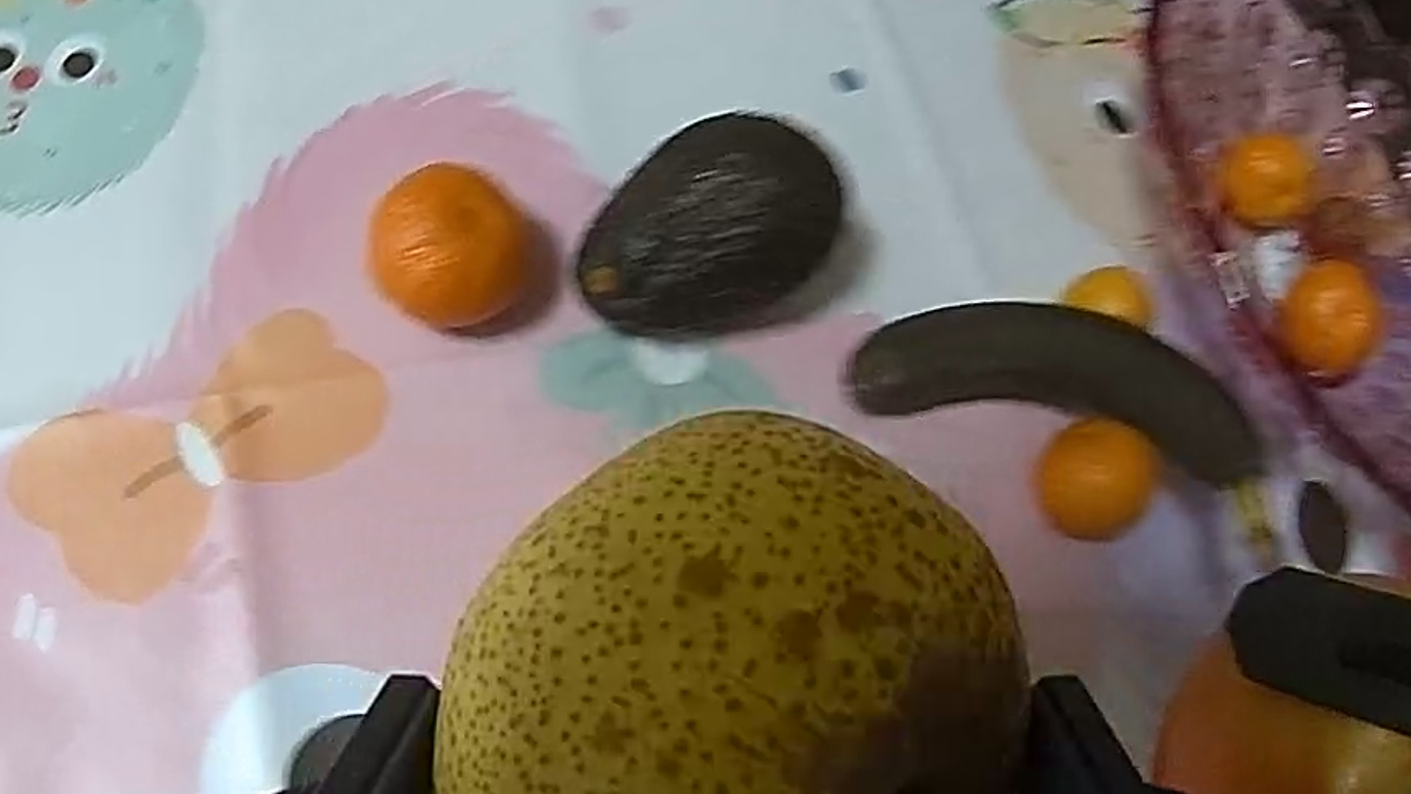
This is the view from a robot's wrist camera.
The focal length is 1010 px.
Prompt: What is the depth value of the dark avocado near (729, 219)?
Response: 25.9 centimetres

Prompt: Tell me the width of the dark avocado near (729, 219) in the real world.
Response: 7.5 centimetres

